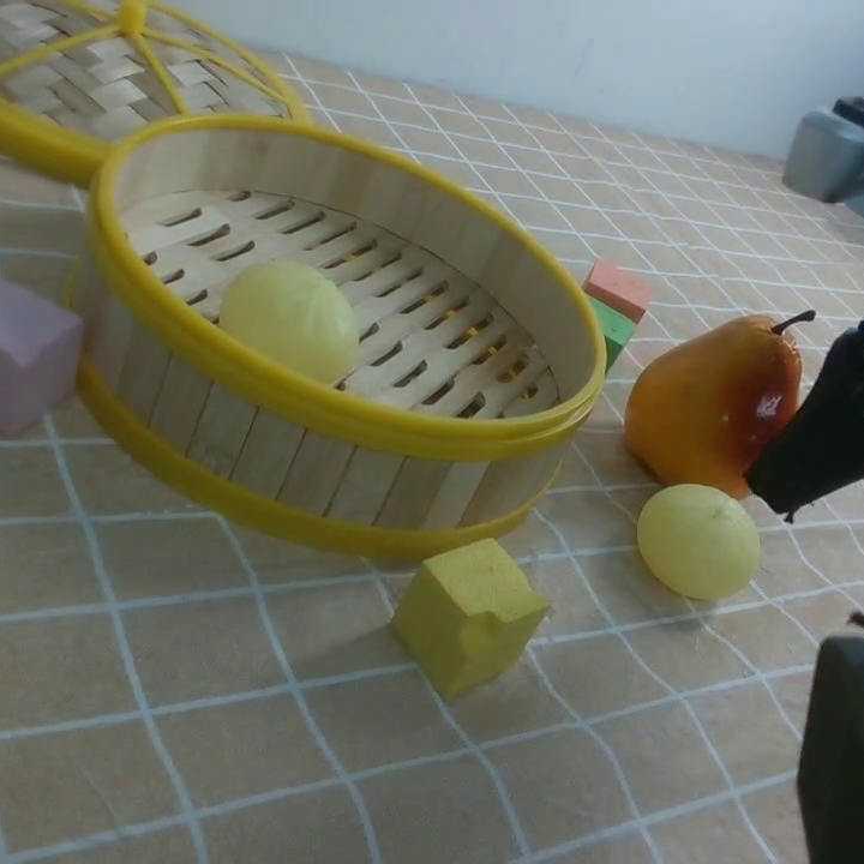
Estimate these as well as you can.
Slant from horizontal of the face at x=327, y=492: 89 degrees
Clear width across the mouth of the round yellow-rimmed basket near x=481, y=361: 21.4 cm
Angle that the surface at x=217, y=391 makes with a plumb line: 3 degrees
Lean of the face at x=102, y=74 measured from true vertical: 77 degrees
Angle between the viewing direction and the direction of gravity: 57 degrees
